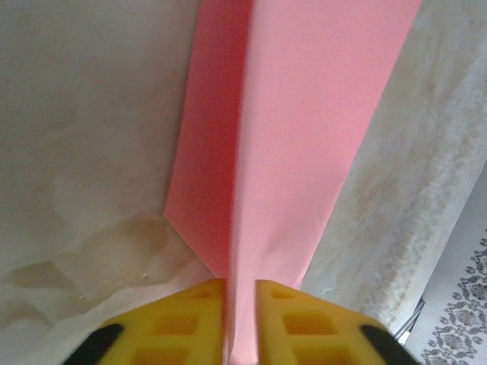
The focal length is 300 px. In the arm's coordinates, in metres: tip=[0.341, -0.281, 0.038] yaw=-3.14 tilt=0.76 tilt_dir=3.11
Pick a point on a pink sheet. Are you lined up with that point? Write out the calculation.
Pink sheet: pixel (290, 74)
Going straight down, the gripper lands at: (205, 264)
Offset right in the image ≈ 0.038 m
Offset up in the image ≈ 0.061 m
Image right, in the arm's axes = (cos(yaw), sin(yaw)) = (cos(-3.14), sin(-3.14)) = (-1.000, -0.002)
Image up, in the arm's axes = (-sin(yaw), cos(yaw)) = (0.002, -1.000)
Move = offset right × image right + offset up × image up = 0.038 × (-1.000, -0.002) + 0.061 × (0.002, -1.000) = (-0.038, -0.061) m
Target = tip + move = (0.341, -0.281) + (-0.038, -0.061) = (0.303, -0.342) m
Distance to move = √((-0.038)² + (-0.061)²) = 0.072 m
Lined up (within 0.02 m)? 0.072 ≥ 0.02, so no
